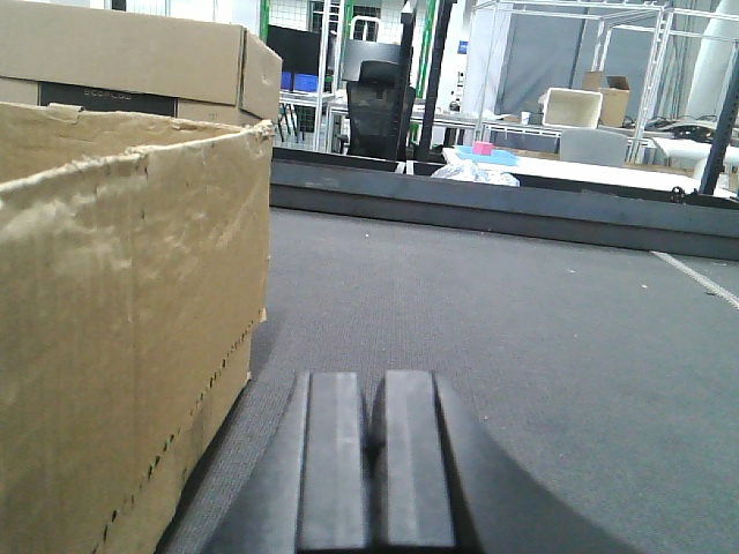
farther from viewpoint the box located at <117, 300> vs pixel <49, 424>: the box located at <117, 300>
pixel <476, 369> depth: 0.521 m
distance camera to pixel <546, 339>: 0.604 m
